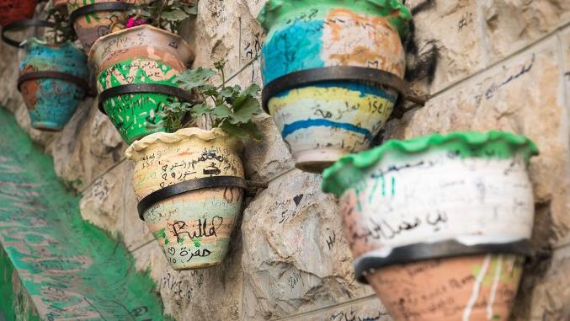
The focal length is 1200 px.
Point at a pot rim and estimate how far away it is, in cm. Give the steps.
Pixel: (416, 147)
Opposite edges: (323, 171), (529, 139)
Size in the image = √((529 − 323)² + (171 − 139)²) = 208 px
Real size ≈ 24.4 cm
Distance = focal length × real size ÷ size in the image = 1200 × 24.4 ÷ 208 = 140.8 cm
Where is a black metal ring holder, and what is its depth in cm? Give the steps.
Pixel: (435, 254)
Opposite edges: (354, 264), (530, 242)
Size in the image = √((530 − 354)² + (264 − 242)²) = 177 px
Real size ≈ 20.2 cm
Distance = focal length × real size ÷ size in the image = 1200 × 20.2 ÷ 177 = 136.9 cm
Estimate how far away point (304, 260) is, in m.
1.835
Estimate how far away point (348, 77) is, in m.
1.605
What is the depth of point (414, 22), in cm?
171.1
